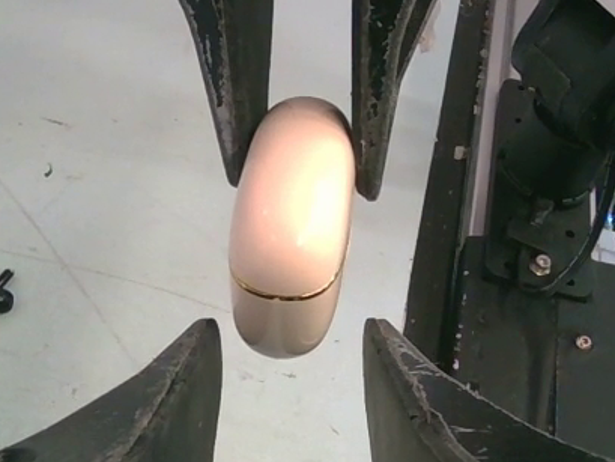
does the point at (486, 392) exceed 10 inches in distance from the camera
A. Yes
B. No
A
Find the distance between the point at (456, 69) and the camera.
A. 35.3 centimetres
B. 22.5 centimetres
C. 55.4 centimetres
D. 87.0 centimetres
C
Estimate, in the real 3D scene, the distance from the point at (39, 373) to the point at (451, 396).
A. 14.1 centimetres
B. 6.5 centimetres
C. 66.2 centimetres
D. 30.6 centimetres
D
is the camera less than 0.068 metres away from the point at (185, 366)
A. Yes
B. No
B
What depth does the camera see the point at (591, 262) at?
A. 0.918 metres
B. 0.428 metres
B
